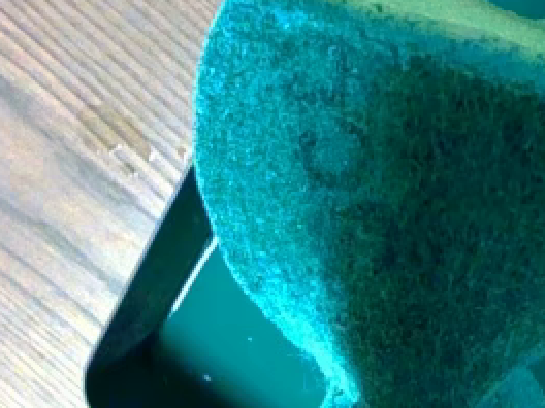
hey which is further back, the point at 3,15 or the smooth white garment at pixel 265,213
Not in view.
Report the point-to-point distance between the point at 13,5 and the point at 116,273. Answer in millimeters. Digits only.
122
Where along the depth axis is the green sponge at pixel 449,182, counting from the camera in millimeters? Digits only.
70
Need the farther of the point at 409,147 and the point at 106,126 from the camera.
point at 106,126
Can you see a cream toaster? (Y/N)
N.
